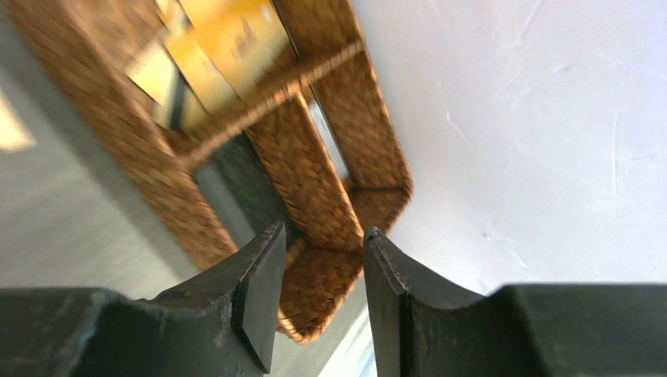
<question>which is deeper the spot at column 481, row 284 or the wicker basket located at column 314, row 172
(A) the spot at column 481, row 284
(B) the wicker basket located at column 314, row 172</question>
<answer>(A)</answer>
<question>How far away does the spot at column 289, row 82 sit from the point where this was shot?
(A) 458 mm
(B) 232 mm</question>
<answer>(B)</answer>
<question>Please report the distance between the lens and the spot at column 266, row 38.
(A) 61 mm
(B) 133 mm
(C) 643 mm
(D) 293 mm</question>
<answer>(D)</answer>
<question>Out of the spot at column 285, row 144 and the spot at column 408, row 345, which one is the farther away?
(A) the spot at column 285, row 144
(B) the spot at column 408, row 345</question>
<answer>(A)</answer>
<question>How far off is the spot at column 185, row 266 from the wicker basket located at column 314, row 172?
(A) 118 mm
(B) 61 mm
(C) 231 mm
(D) 450 mm</question>
<answer>(A)</answer>
<question>What's the z-distance of the spot at column 262, row 120 from the camera?
(A) 1048 mm
(B) 413 mm
(C) 658 mm
(D) 259 mm</question>
<answer>(D)</answer>
<question>Estimate the distance between the camera and the spot at column 185, row 266.
(A) 142 mm
(B) 81 mm
(C) 249 mm</question>
<answer>(C)</answer>
